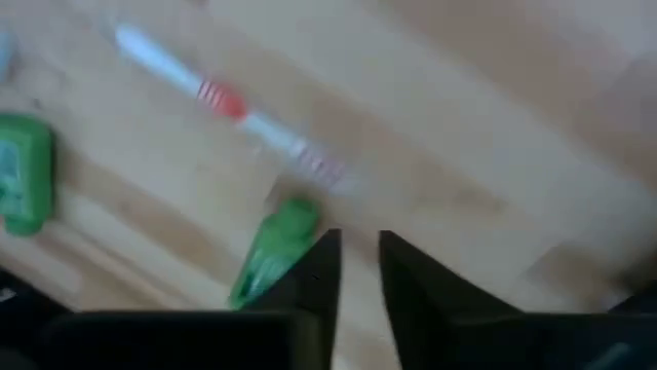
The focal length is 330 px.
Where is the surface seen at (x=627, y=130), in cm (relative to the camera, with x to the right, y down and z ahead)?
(13.9, -2.6, 15.4)

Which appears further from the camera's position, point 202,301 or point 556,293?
point 202,301

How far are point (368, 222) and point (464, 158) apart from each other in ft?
0.221

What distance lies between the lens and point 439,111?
0.562ft

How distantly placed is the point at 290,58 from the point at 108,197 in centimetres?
18.4

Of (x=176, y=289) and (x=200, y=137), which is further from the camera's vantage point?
(x=176, y=289)

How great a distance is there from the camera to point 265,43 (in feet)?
0.590

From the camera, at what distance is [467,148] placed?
0.175 m

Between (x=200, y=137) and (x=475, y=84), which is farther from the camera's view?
(x=200, y=137)

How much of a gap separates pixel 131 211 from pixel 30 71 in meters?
0.115

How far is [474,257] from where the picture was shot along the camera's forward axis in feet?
0.647

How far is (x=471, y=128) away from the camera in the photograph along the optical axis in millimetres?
171

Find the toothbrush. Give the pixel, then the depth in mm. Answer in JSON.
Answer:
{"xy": [231, 103], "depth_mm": 198}

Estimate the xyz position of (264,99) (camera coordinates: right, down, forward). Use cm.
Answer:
(-3.8, -5.0, 19.2)

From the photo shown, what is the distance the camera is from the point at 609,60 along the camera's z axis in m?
0.146

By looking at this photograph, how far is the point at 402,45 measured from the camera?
16.4 cm

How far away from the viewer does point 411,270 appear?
75 mm

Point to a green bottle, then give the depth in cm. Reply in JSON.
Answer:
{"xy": [273, 252], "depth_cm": 19.3}

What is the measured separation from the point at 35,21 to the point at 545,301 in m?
0.360
